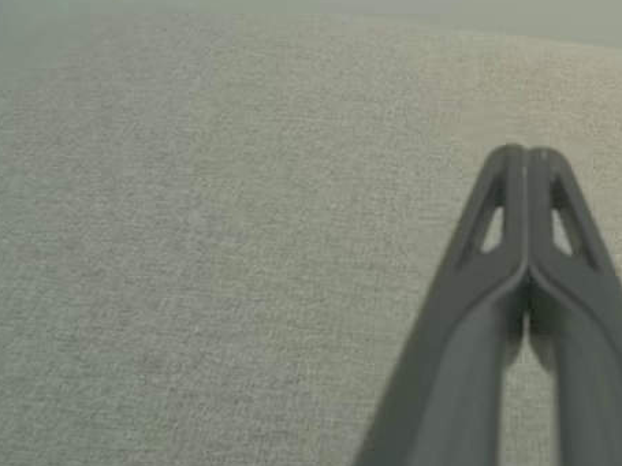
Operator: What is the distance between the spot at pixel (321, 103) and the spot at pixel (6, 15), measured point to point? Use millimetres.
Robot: ~744 millimetres
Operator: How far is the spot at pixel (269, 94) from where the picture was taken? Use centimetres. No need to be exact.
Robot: Roughly 40 centimetres.
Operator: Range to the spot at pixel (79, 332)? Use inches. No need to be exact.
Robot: About 11 inches.
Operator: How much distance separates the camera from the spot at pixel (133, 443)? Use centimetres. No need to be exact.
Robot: The spot at pixel (133, 443) sits about 25 centimetres away.
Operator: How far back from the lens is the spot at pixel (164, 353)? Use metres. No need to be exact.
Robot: It's 0.27 metres away.
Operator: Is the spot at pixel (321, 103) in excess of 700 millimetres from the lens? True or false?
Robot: false
